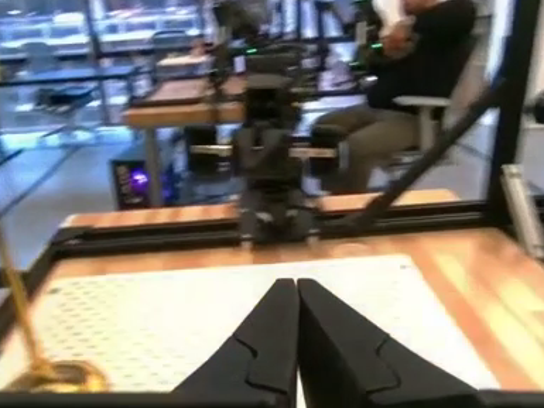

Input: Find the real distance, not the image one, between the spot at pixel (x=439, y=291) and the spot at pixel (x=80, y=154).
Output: roughly 459.4 cm
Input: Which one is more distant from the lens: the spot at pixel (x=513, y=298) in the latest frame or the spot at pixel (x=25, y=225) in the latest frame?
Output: the spot at pixel (x=25, y=225) in the latest frame
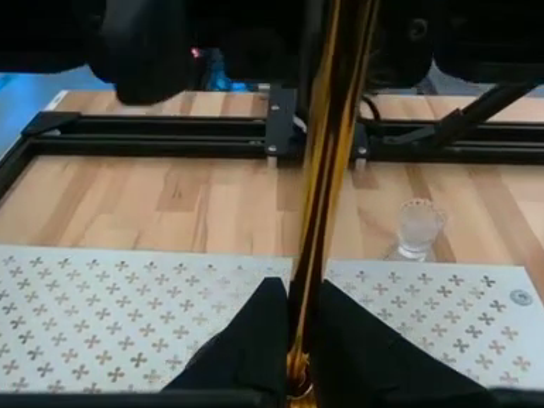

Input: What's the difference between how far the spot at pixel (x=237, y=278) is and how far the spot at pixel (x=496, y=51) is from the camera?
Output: roughly 12.1 cm
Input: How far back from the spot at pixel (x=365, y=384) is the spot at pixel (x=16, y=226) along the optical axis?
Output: roughly 42.6 cm
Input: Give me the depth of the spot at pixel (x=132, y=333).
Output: roughly 22.1 cm
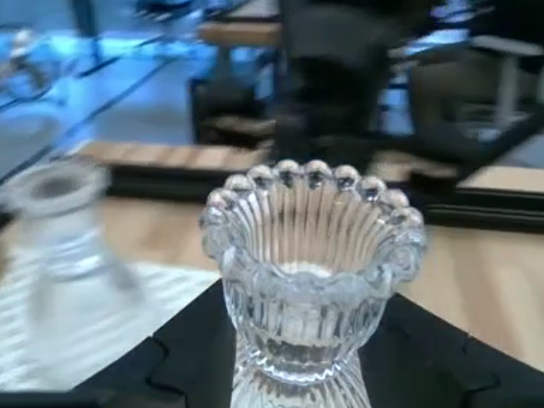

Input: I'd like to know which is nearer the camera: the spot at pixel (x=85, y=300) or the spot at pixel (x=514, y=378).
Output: the spot at pixel (x=514, y=378)
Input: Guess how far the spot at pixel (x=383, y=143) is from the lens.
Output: roughly 29.8 cm
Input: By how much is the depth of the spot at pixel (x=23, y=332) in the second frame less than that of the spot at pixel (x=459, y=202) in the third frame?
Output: 40.5 cm
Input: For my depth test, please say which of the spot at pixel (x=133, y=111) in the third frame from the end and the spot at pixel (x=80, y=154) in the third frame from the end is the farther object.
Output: the spot at pixel (x=80, y=154) in the third frame from the end
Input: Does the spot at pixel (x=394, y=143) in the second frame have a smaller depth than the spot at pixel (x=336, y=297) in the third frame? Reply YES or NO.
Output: NO
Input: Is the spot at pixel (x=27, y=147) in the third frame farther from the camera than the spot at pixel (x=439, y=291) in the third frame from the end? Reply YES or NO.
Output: YES
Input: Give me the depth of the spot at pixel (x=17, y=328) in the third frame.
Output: roughly 24.8 cm
